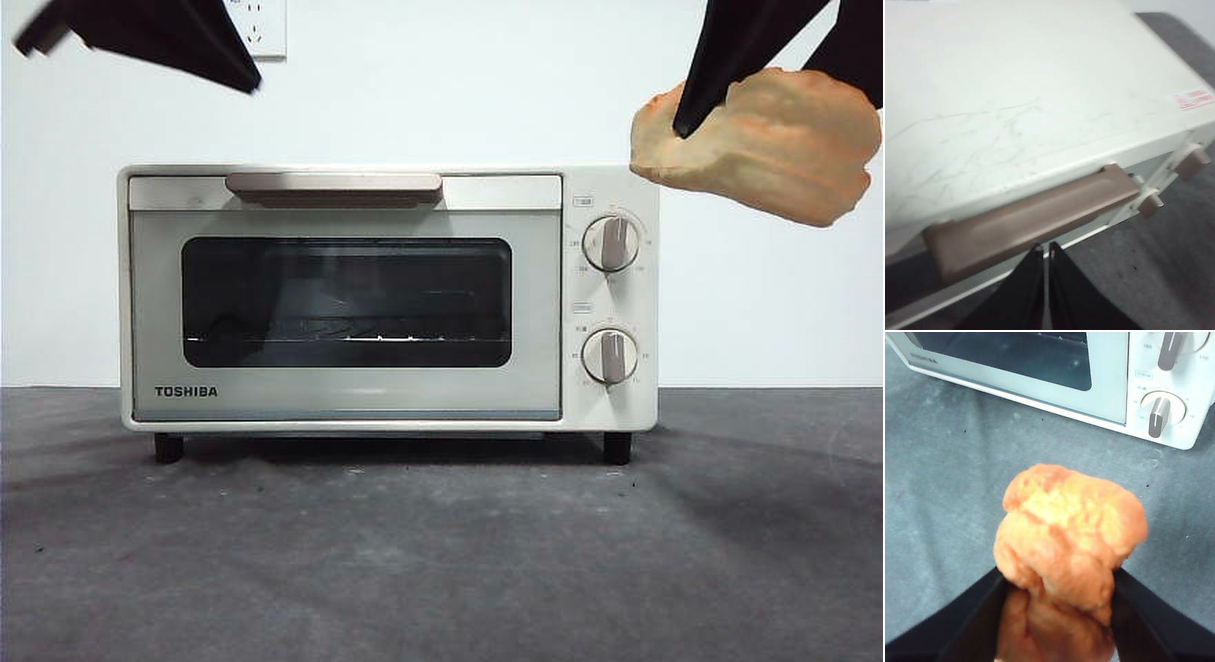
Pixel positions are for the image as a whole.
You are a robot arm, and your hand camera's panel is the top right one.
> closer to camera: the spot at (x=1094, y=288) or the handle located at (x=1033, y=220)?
The spot at (x=1094, y=288).
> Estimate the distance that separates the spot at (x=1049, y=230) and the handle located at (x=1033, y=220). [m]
About 0.011 m.
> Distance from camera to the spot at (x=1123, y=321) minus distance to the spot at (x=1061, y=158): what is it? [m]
About -0.137 m.
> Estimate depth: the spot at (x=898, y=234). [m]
About 0.159 m.
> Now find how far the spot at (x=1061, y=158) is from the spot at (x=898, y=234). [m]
About 0.099 m.
